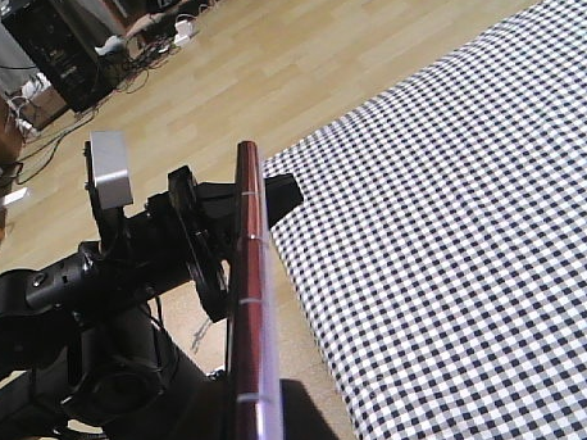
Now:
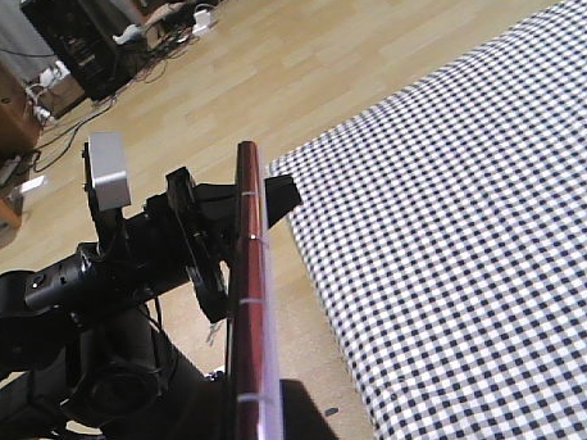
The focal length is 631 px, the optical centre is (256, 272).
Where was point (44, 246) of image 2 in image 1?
[29, 257]
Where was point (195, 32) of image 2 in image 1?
[176, 42]
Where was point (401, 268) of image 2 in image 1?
[379, 270]
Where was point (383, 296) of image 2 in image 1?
[362, 297]
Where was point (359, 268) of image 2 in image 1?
[337, 270]
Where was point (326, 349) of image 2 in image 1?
[309, 353]
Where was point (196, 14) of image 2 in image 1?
[177, 24]
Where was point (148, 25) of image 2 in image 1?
[129, 35]
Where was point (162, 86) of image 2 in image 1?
[143, 97]
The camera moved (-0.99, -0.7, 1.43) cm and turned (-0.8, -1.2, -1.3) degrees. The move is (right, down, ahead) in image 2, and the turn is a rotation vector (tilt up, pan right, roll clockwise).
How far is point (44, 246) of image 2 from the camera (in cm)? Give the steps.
Match in image 1: (29, 257)
Lens distortion: small
Corrected for the turn = (29, 257) rotated by (0.8, 1.2, 1.3) degrees = (44, 243)
Disparity in y = 243 - 246 = -3 px, too small to triangulate
Depth ≈ 264.8 cm
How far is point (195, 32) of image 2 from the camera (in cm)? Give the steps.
Match in image 1: (176, 42)
Lens distortion: small
Corrected for the turn = (176, 42) rotated by (0.8, 1.2, 1.3) degrees = (194, 31)
Disparity in x = 194 - 195 = -1 px, too small to triangulate
Depth ≈ 342.4 cm
